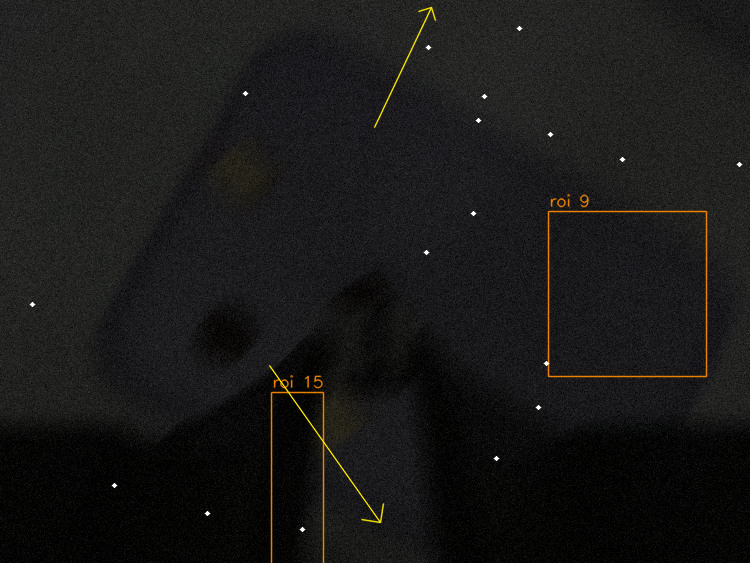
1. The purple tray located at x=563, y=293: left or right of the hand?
right
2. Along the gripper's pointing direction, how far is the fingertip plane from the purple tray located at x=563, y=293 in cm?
8.4 cm
